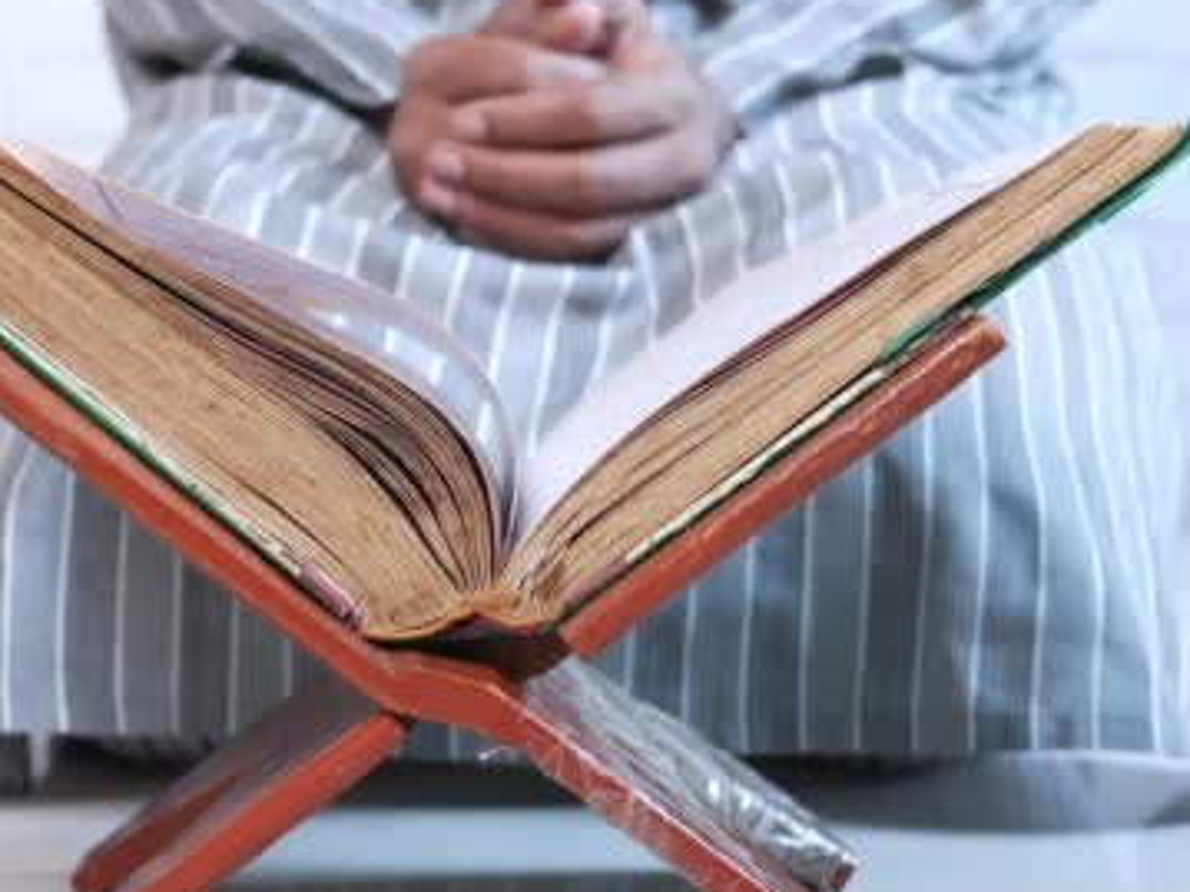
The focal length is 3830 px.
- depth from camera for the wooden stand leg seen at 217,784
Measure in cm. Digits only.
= 95.3
